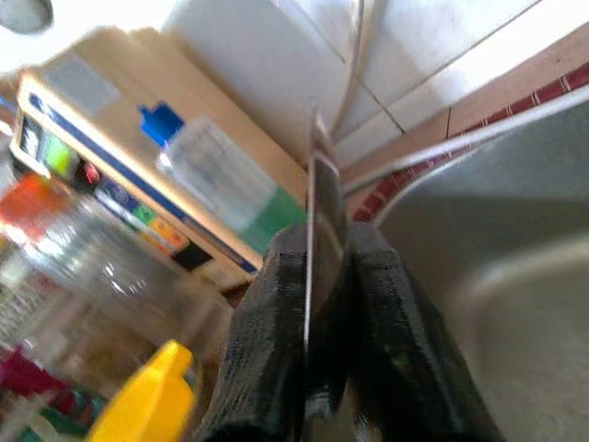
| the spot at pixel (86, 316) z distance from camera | 386 millimetres |
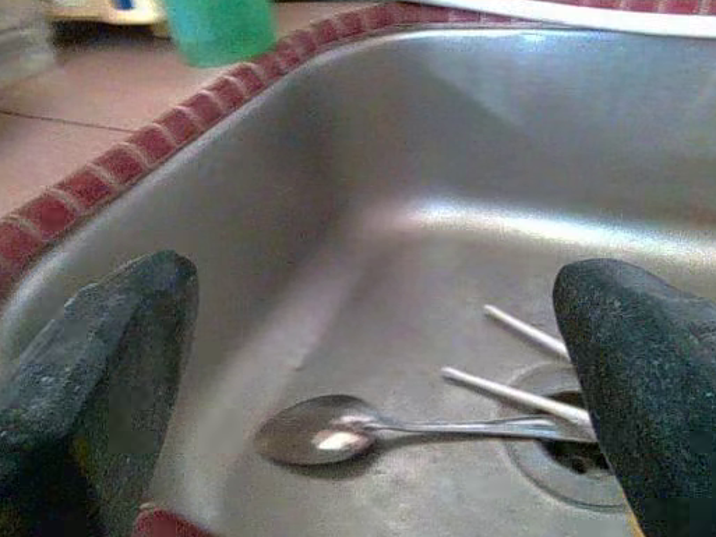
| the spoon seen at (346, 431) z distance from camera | 285 millimetres |
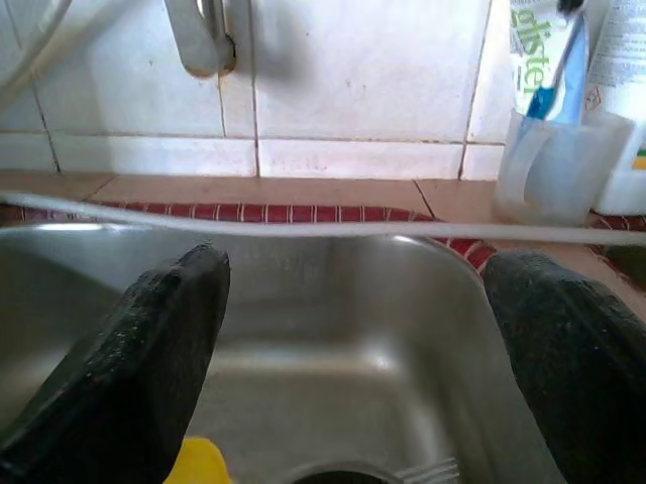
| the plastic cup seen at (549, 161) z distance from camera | 262 millimetres |
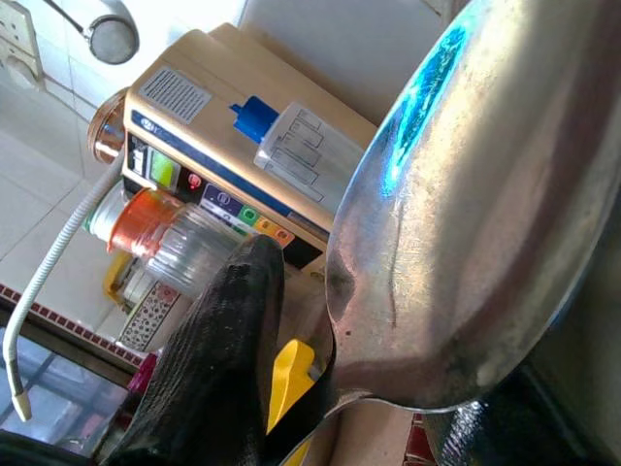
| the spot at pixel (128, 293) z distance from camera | 787 millimetres |
